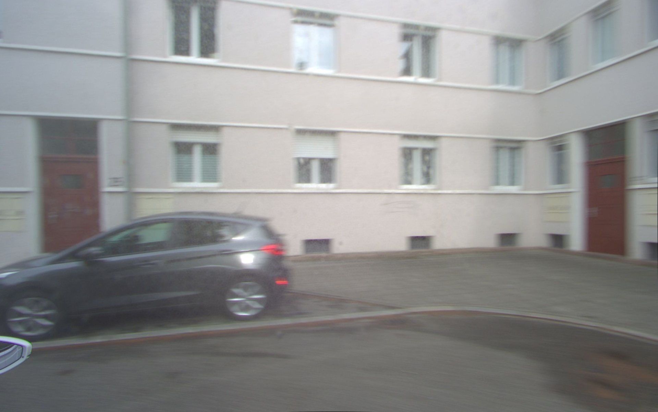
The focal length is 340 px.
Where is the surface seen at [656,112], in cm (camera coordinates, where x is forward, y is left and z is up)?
(752, -732, 214)

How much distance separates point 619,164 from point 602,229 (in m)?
1.64

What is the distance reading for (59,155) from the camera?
833 centimetres

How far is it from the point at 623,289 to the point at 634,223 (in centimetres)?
317

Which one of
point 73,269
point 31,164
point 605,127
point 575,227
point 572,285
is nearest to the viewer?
point 73,269

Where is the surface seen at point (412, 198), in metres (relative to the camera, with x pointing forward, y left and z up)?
(9.63, -2.39, 0.38)

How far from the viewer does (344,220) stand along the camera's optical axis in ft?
30.0

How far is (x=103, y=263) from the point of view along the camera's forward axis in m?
4.19

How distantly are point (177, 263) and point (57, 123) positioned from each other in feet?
22.6

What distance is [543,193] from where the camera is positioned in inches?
413

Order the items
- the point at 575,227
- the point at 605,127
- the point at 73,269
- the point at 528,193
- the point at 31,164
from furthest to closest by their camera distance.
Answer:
the point at 528,193 > the point at 575,227 > the point at 605,127 > the point at 31,164 > the point at 73,269

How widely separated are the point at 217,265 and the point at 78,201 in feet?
18.1

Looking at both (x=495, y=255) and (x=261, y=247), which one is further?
(x=495, y=255)

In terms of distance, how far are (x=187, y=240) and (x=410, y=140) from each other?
23.3ft

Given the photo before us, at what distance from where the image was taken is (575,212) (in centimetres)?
943

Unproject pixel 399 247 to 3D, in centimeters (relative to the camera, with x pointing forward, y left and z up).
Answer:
(952, -199, -95)

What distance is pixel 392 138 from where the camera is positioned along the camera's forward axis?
9.46m

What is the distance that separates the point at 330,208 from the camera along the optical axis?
906 centimetres

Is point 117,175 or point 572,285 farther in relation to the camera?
point 117,175

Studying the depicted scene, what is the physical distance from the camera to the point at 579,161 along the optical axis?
30.7ft

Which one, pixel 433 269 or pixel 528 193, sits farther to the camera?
pixel 528 193

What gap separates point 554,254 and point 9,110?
14187 millimetres

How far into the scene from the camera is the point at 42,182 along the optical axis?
7.66 metres
